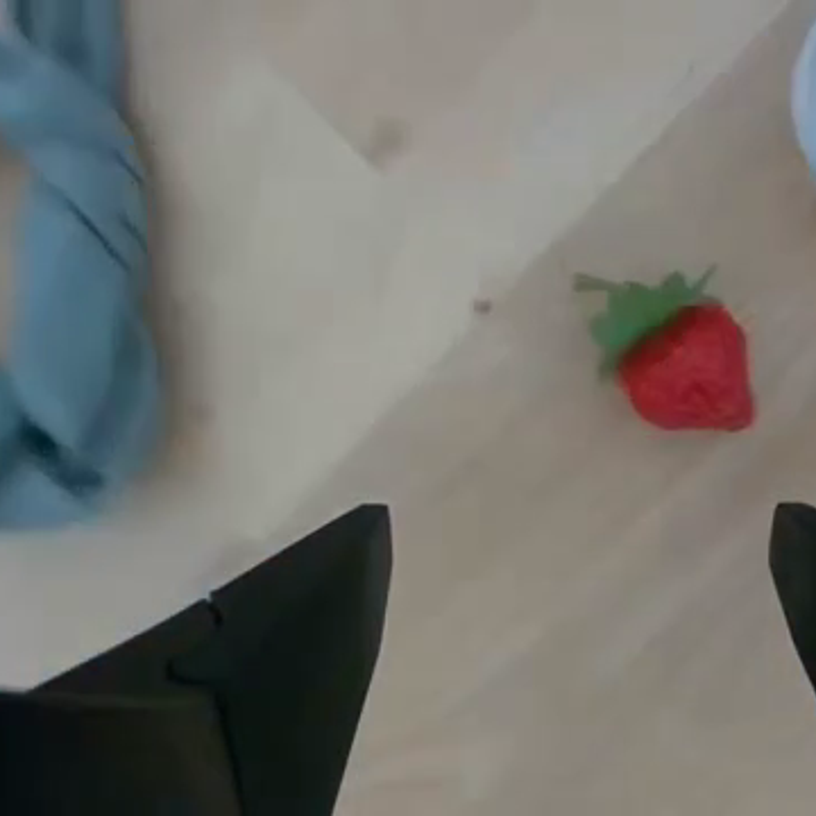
Input: Measured horizontally, which side edge of the photo is a longer distance from the small red strawberry at (667, 332): right or left?
Output: left
Input: In photo terms, if a rope tied to the small red strawberry at (667, 332) is pulled leftwards, does the small red strawberry at (667, 332) move away from the centre or toward the centre?
Output: toward the centre
